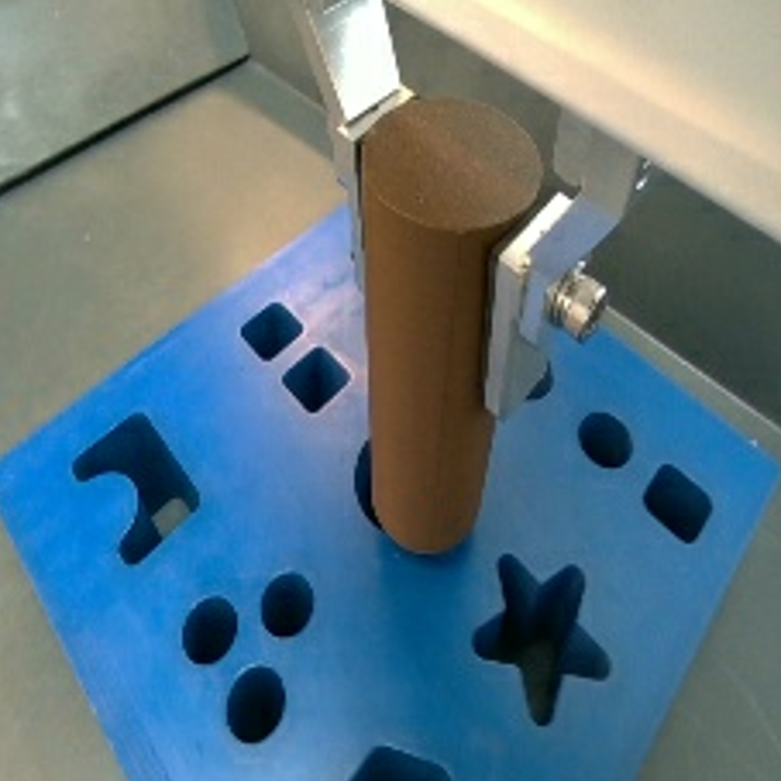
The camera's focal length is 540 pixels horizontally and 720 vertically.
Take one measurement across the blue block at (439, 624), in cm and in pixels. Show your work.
Physical size ≈ 24.4 cm
Edges: (40, 431), (656, 730)
Size in pixels = sqrt((656 - 40)^2 + (730 - 431)^2) = 685 px
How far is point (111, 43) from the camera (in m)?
0.416
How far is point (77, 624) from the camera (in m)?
0.179
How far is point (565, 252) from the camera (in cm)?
10.3
